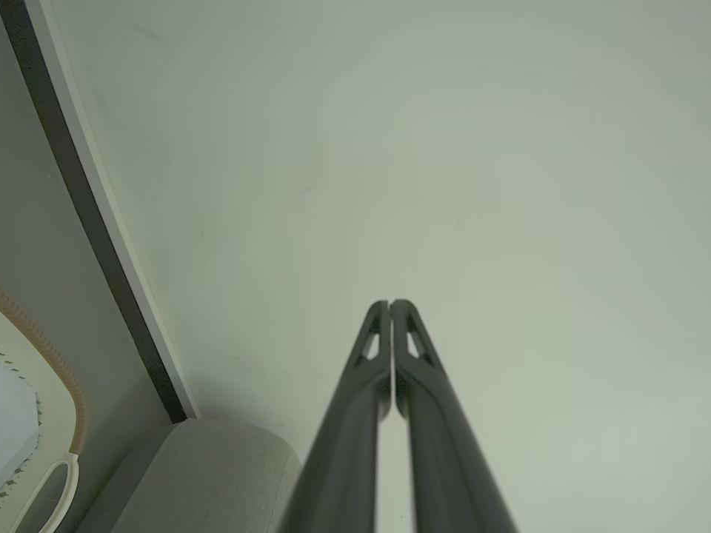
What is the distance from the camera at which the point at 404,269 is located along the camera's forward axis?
2.060ft

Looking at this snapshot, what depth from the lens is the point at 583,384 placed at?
715 millimetres

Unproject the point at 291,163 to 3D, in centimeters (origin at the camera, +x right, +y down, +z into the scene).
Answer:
(-9.6, -15.6, 56.0)

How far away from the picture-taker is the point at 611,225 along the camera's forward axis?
1.821ft

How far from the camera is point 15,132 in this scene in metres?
0.52

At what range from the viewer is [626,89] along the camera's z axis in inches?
18.39

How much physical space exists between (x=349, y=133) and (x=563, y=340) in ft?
1.80

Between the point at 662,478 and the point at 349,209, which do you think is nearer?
the point at 349,209

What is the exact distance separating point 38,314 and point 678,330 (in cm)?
109.6

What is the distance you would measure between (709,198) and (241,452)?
909mm

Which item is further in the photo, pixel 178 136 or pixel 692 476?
pixel 692 476

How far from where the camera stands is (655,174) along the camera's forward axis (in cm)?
51.1

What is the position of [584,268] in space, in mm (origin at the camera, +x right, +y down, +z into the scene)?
(398, 3, 595)

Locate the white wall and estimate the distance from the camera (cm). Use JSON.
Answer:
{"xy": [575, 185], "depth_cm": 53.4}

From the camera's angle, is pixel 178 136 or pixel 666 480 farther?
pixel 666 480

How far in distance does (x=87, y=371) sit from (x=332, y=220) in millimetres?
501

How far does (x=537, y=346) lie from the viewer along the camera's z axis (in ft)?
2.23

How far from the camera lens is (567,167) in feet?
1.72
